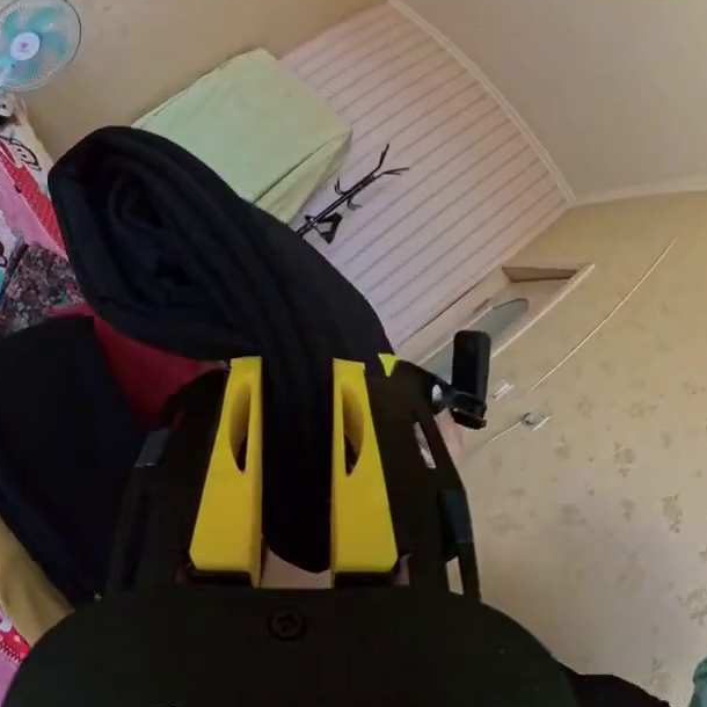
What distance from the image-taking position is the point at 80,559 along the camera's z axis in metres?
0.182

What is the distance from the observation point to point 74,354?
290mm

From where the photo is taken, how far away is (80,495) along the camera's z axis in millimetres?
209

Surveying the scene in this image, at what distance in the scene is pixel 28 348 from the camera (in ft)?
0.794

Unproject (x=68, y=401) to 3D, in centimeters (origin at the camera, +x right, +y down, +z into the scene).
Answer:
(-28.7, 4.6, 25.0)

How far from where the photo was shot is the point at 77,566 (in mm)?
178

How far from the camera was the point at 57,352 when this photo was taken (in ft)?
0.891

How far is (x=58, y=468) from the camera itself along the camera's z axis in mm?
205

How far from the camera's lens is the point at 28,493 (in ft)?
0.562

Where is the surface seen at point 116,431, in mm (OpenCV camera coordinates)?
(-246, 81, 279)

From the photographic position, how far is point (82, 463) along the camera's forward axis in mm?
228

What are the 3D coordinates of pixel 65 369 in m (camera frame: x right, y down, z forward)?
(-0.312, 0.013, 0.269)
